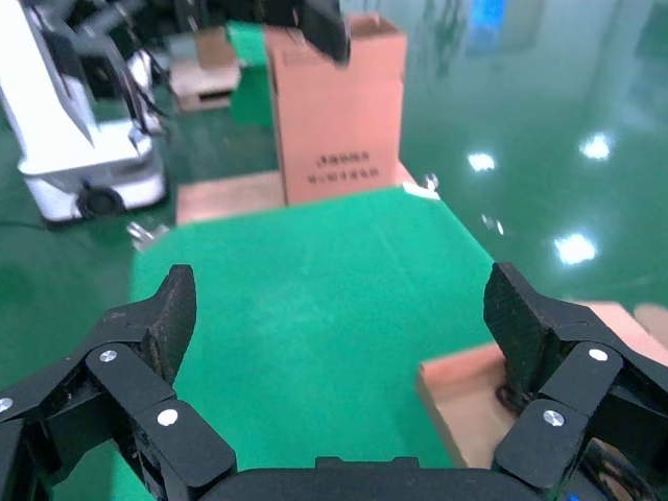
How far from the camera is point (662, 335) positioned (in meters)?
0.617

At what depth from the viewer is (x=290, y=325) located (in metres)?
0.663

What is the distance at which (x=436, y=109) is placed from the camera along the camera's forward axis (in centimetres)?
256.4

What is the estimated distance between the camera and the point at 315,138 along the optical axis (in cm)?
147.8

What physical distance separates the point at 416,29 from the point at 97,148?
2726mm

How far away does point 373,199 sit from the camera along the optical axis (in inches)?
35.83

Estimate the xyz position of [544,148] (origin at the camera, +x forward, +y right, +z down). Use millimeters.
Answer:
(2198, 993, -482)

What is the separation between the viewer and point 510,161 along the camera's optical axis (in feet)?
6.966

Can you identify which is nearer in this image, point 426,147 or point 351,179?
point 351,179

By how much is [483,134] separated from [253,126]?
128.6 cm

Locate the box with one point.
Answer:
(468, 391)

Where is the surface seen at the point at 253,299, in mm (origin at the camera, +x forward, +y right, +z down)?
(707, -127, 76)

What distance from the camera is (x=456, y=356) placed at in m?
0.548

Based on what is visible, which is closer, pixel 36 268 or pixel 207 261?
pixel 207 261

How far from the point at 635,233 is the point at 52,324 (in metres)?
2.126

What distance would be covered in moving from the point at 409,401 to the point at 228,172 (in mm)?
1902

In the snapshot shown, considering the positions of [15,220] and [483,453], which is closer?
[483,453]

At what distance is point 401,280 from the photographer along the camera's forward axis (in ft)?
2.393
